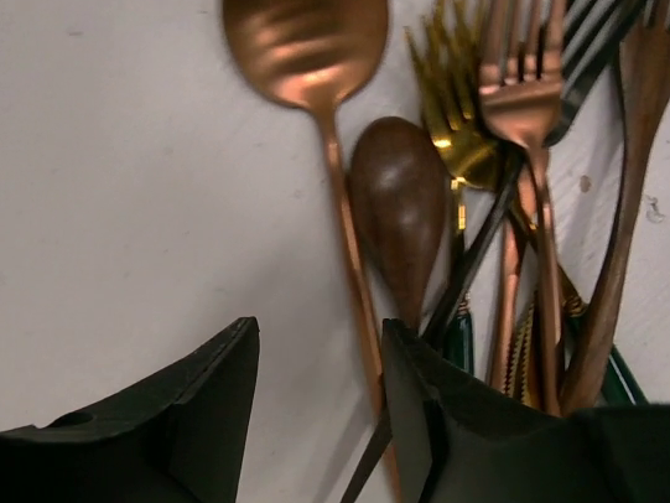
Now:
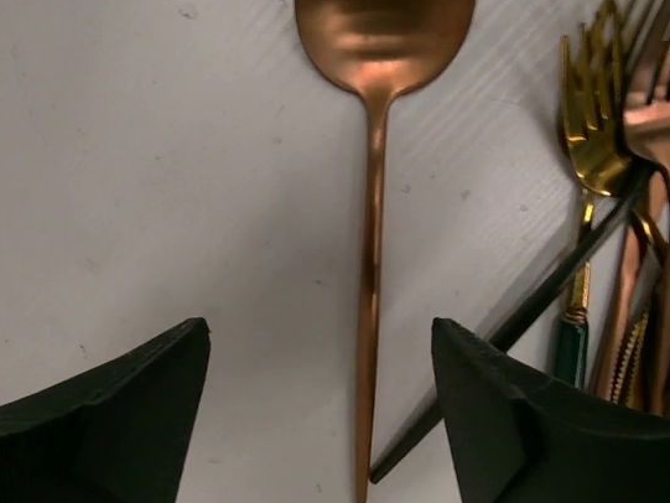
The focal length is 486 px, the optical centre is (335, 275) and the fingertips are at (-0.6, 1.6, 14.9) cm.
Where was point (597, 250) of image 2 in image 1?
[487, 247]
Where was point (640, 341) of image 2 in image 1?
[529, 340]
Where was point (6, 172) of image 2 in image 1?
out of view
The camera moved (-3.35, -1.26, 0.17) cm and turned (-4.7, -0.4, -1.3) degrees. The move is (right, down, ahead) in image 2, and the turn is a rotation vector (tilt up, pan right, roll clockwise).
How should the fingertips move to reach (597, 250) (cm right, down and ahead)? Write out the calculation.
Same point in image 1: (487, 247)
Lens distortion: small
With the camera's turn undone = (487, 247) rotated by (4.7, 0.4, 1.3) degrees = (493, 210)
Shift in x = 493 - 597 = -104 px
Pixels from centre = 493 - 335 = 158 px
Depth = (focal length * move right - pixels from centre * move ahead) / shift = (486 * (-3.35) - 158 * 0.17) / (-104) = (-1628.1 - 26.86) / (-104) = -1654.96 / (-104) = 15.9 cm
Right of the camera = (x - centre x) * depth / focal length = (597 - 335) * 15.9 / 486 = 8.6 cm
Down from the camera = (y - centre y) * depth / focal length = (250 - 275) * 15.9 / 486 = -0.8 cm
Offset = (right, down, depth) - fingertips = (8.6, -0.8, 15.9) - (-0.6, 1.6, 14.9) = (9.2, -2.4, 1.0) cm
Between the fingers? no
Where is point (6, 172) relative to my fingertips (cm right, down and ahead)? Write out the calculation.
Same point in image 1: out of view, so can't triangulate
Depth ≈ 15.6 cm
Right of the camera = (x - centre x) * depth / focal length = (6 - 335) * 15.6 / 486 = -10.6 cm
Down from the camera = (y - centre y) * depth / focal length = (172 - 275) * 15.6 / 486 = -3.3 cm
Offset = (right, down, depth) - fingertips = (-10.6, -3.3, 15.6) - (-0.6, 1.6, 14.9) = (-10.0, -4.9, 0.7) cm
Between the fingers? no
